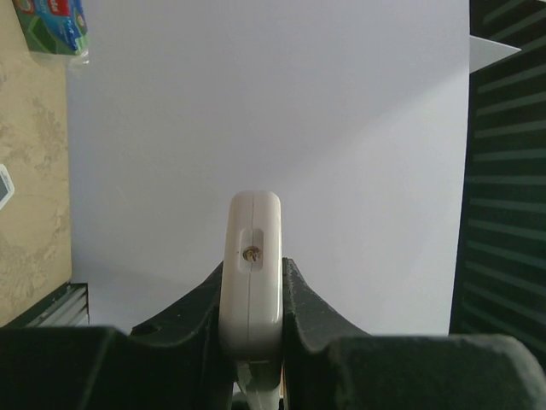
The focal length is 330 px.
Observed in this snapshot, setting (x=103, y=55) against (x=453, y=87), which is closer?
(x=103, y=55)

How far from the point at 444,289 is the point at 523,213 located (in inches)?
61.32

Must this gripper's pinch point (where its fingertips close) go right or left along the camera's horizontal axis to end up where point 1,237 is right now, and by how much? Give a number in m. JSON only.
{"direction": "left", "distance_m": 0.377}

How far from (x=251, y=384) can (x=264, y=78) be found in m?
0.743

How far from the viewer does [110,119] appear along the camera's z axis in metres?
0.707

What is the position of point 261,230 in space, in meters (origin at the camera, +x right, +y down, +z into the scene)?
(-0.005, 0.007, 0.098)

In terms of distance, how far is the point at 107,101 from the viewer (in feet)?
2.305

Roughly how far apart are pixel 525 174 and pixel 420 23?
1.662 meters

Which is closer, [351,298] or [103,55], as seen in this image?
[103,55]

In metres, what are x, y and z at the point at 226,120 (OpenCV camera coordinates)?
(-0.118, -0.196, 0.752)

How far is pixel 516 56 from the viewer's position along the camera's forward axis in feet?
6.608

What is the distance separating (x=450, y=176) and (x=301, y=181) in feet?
1.296

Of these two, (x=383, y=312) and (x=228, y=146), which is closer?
(x=228, y=146)

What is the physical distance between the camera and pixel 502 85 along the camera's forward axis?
6.893 ft

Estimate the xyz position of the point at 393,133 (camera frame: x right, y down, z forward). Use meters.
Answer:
(0.285, -0.183, 0.821)

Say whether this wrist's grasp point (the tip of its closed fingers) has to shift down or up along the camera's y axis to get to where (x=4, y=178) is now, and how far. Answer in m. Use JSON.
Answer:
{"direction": "up", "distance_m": 0.063}

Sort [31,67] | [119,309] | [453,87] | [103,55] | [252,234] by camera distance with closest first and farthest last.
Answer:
[252,234] < [31,67] < [103,55] < [119,309] < [453,87]

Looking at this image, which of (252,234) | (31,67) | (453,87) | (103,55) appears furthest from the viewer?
(453,87)

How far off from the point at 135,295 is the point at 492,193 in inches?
90.13

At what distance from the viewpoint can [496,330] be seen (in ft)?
7.290

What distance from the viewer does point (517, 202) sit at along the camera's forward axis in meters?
2.047

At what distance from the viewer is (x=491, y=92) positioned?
7.117 ft

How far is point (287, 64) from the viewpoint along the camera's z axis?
2.514 feet

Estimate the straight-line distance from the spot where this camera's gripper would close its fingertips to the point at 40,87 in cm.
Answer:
60.8

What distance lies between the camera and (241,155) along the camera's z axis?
0.763 metres

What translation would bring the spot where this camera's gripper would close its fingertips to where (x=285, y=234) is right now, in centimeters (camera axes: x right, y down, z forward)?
(2.4, 4.0, 64.9)

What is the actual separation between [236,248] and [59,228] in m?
0.669
